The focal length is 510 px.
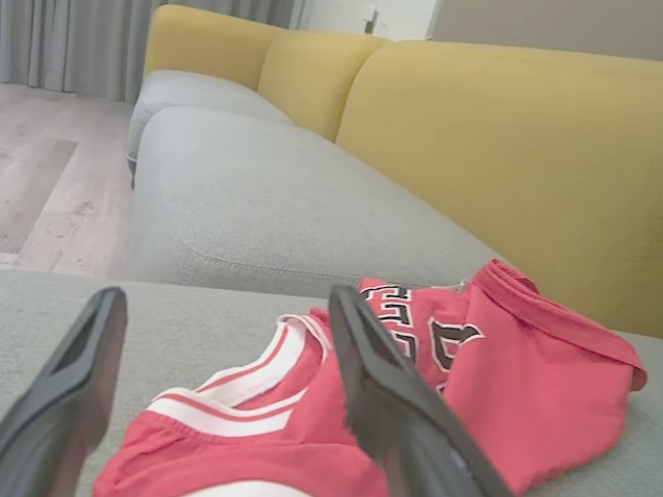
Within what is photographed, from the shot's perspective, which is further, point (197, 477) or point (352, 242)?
point (352, 242)

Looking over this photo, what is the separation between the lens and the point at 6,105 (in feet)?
7.88

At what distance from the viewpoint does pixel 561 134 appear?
0.88m

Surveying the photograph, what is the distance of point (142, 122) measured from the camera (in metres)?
1.61

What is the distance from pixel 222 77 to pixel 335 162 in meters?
1.75

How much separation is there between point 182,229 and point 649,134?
0.63m

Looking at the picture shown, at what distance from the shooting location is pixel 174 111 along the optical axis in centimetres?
135.0

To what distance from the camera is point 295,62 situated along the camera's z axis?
85.53 inches

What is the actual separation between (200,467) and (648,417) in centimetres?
35.5

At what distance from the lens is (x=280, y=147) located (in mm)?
1137

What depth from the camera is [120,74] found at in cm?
325.0

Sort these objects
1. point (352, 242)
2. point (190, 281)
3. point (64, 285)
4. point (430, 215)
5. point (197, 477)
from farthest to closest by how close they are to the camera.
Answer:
1. point (430, 215)
2. point (352, 242)
3. point (190, 281)
4. point (64, 285)
5. point (197, 477)

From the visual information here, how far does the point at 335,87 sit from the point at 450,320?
4.786 ft

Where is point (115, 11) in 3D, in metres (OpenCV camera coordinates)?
(-1.382, -1.543, 3.105)

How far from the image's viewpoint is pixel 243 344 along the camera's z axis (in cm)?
33.9

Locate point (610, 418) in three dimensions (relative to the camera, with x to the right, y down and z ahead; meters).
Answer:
(0.176, 0.110, 0.360)

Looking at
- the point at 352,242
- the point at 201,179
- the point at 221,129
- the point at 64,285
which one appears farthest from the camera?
the point at 221,129

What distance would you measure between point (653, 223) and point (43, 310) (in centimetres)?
74.3

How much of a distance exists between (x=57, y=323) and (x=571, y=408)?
1.113 feet

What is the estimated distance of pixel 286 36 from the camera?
96.72 inches

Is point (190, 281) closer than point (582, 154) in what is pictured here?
Yes

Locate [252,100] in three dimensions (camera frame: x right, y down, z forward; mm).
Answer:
(-310, -584, 1997)

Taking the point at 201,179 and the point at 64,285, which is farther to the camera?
the point at 201,179
